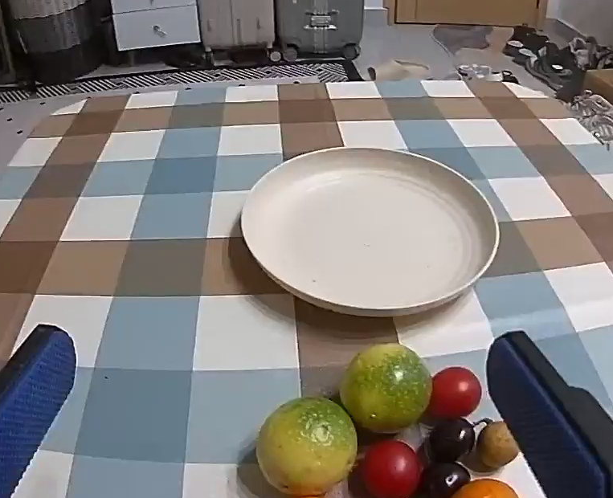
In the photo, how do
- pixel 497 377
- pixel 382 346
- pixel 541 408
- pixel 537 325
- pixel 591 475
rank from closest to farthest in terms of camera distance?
pixel 591 475
pixel 541 408
pixel 497 377
pixel 382 346
pixel 537 325

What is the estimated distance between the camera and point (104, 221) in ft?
1.338

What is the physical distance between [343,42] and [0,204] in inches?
66.25

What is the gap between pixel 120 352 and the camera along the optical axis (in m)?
0.305

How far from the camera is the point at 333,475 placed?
0.215 meters

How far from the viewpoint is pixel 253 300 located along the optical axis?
1.127 ft

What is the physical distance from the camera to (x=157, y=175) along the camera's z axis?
0.464 metres

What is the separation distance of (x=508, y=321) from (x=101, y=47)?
6.796 feet

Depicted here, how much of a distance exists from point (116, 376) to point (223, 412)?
74 mm

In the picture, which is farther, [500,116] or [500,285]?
[500,116]

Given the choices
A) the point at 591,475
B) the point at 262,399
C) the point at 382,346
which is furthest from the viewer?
the point at 262,399

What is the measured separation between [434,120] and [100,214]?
0.382 metres

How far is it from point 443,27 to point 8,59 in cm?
213.8

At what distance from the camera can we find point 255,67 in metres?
1.822

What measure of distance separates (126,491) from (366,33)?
2.306 meters

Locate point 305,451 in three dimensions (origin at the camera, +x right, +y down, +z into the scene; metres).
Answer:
(0.001, 0.093, 0.214)

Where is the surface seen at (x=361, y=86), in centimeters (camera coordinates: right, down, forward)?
(7.5, -21.3, 62.4)

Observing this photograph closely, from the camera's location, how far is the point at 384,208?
41.7 cm

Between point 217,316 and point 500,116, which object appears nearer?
point 217,316

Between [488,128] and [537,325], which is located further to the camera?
[488,128]

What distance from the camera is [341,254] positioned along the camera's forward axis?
37.5 cm

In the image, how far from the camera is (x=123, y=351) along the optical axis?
305mm

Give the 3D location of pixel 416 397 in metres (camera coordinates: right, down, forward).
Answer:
(0.056, 0.077, 0.241)
